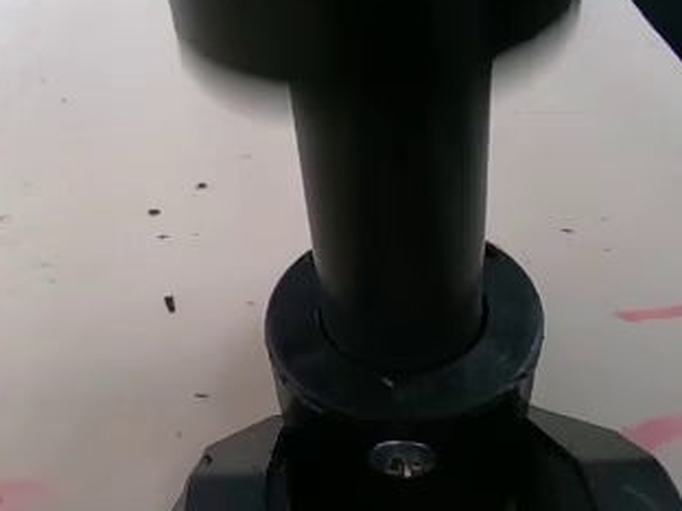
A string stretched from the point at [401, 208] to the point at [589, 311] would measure 6.6 cm.
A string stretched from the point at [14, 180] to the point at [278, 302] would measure 8.1 cm.
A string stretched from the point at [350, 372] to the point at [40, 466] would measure 4.8 cm.
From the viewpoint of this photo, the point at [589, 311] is 12.6 cm away.
